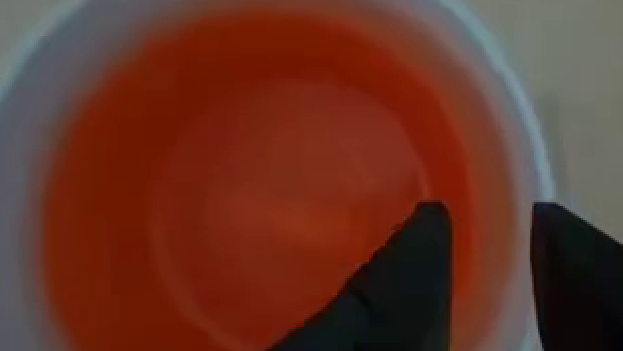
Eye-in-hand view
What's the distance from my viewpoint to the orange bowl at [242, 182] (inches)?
8.7 in
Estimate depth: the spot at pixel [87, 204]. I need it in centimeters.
20.6 cm
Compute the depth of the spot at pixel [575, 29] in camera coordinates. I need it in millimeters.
300 mm
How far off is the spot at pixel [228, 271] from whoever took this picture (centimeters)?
22.1 cm
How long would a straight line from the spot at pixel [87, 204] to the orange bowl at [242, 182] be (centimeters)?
4.5 cm
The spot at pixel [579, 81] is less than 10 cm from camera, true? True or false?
False
